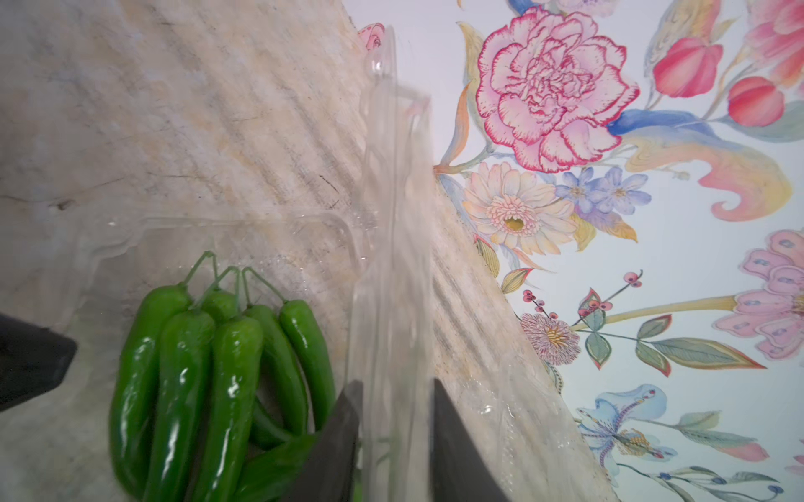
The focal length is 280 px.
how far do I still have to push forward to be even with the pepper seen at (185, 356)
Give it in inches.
0.6in
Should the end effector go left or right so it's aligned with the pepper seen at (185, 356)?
left
